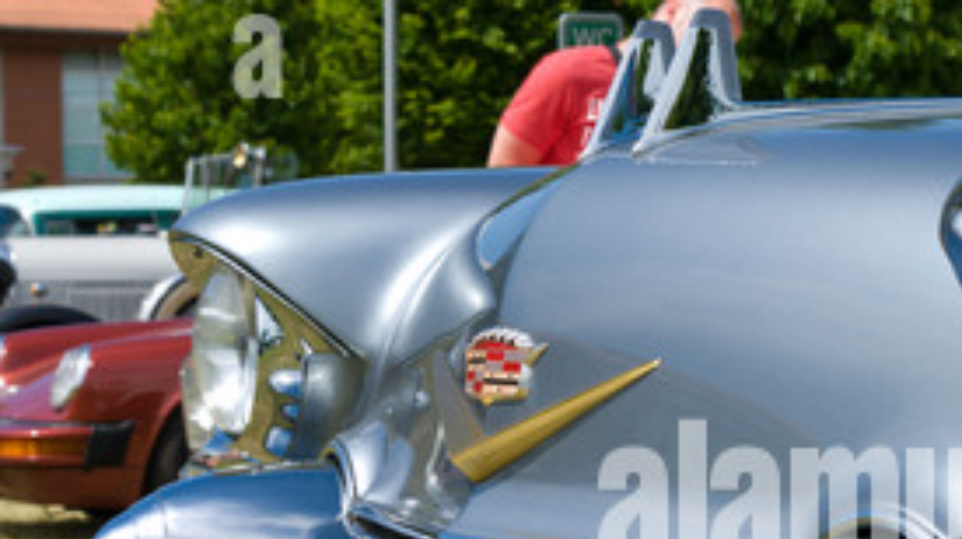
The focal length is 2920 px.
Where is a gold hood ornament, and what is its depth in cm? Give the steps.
Location: (512, 386)
Endpoints: (442, 425), (659, 362)
Span in the image = √((659 - 442)² + (425 - 362)²) = 226 px
Physical span ≈ 16.1 cm
Distance = focal length × physical span / span in the image = 2920 × 16.1 / 226 = 208.0 cm
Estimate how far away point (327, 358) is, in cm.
239.6
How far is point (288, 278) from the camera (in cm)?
240.3
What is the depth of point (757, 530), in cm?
187.8
